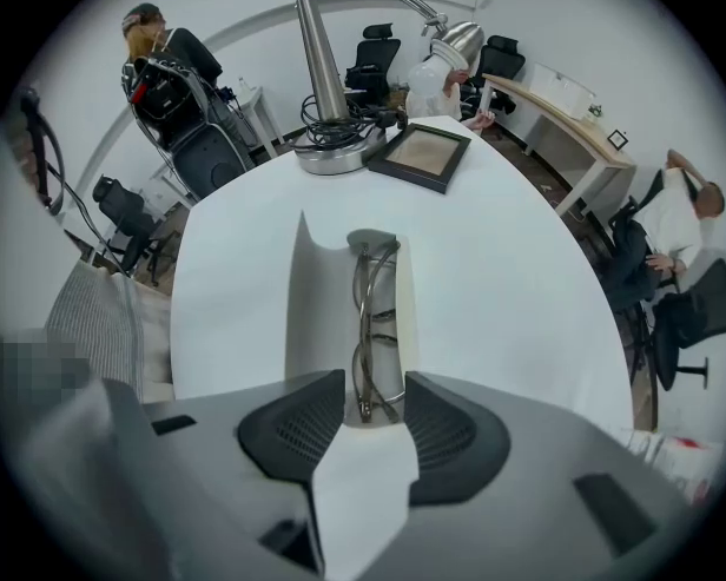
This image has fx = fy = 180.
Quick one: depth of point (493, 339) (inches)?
5.3 in
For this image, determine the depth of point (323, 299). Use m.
0.169 m
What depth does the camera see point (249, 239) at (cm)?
21.1 cm
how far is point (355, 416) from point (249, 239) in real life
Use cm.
24.1 cm
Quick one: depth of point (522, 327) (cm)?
13.1 cm
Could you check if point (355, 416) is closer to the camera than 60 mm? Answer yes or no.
no
